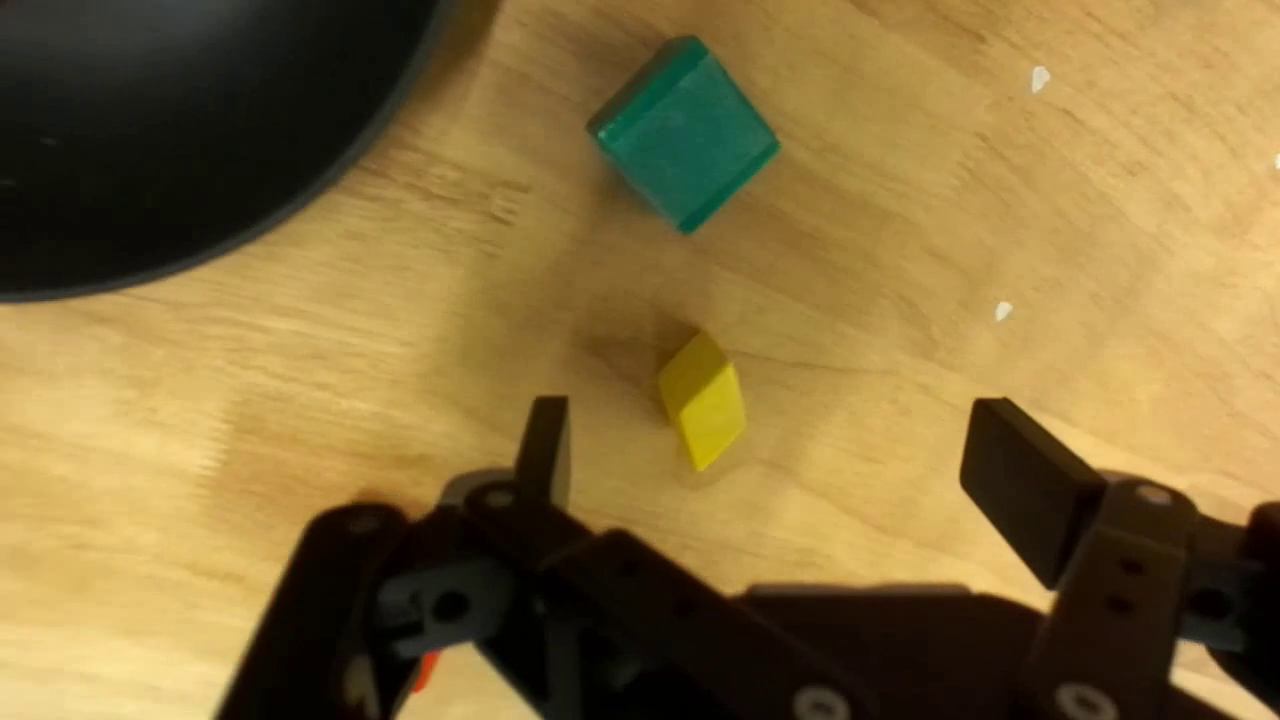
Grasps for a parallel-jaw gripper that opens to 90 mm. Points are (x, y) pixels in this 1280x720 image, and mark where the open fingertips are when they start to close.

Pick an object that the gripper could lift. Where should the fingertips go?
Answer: [[596, 210], [752, 54]]

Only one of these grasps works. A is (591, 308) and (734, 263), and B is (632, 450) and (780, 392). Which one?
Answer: B

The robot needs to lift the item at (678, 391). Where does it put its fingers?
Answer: [[630, 417], [761, 370]]

